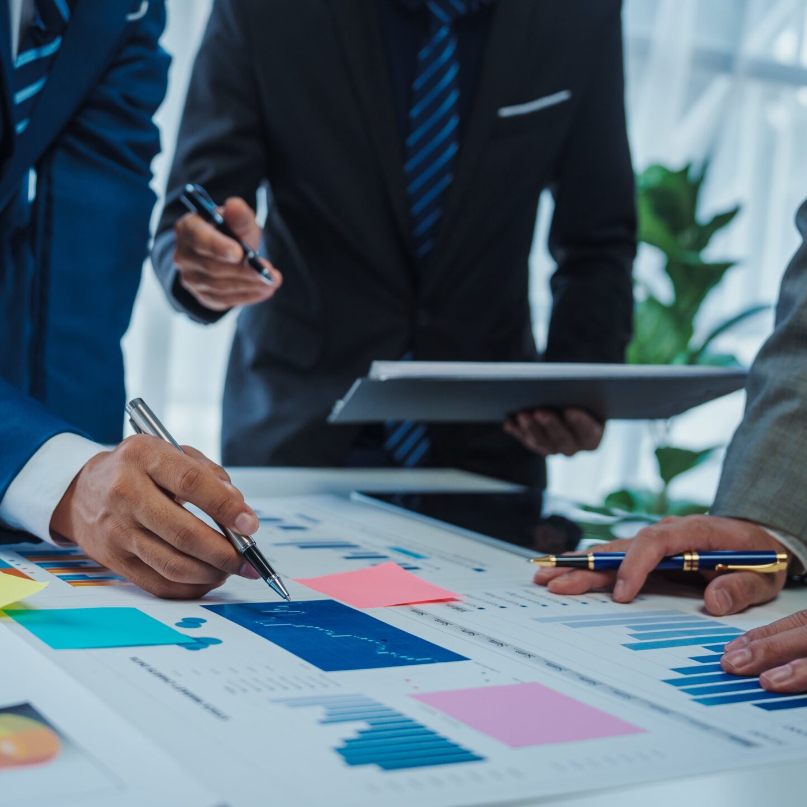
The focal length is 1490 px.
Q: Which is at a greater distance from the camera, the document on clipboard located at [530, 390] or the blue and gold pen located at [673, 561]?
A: document on clipboard
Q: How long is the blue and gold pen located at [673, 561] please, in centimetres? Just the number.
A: 13.6
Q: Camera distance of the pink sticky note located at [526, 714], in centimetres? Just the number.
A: 59.6
